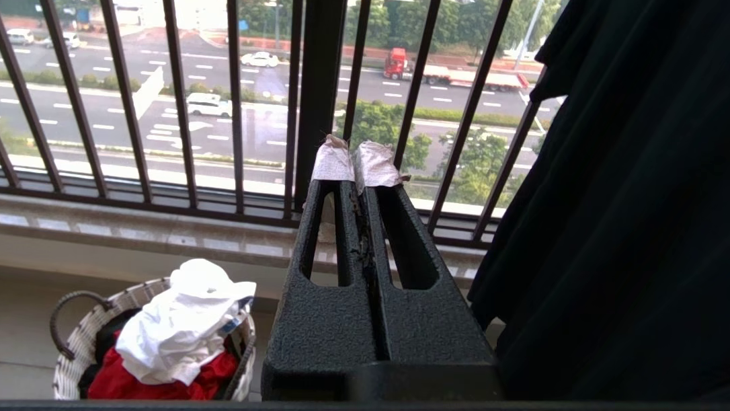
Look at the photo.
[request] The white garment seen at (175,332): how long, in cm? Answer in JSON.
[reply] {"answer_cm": 25.1}
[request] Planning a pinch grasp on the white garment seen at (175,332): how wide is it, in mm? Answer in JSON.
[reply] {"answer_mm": 166}
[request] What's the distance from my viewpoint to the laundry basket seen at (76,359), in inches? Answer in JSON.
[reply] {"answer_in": 35.0}
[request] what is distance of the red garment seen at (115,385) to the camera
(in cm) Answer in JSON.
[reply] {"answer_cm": 82.6}
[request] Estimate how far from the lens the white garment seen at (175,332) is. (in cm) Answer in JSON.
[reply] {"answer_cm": 78.7}
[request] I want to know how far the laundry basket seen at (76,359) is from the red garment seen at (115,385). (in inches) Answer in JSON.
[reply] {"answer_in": 5.0}
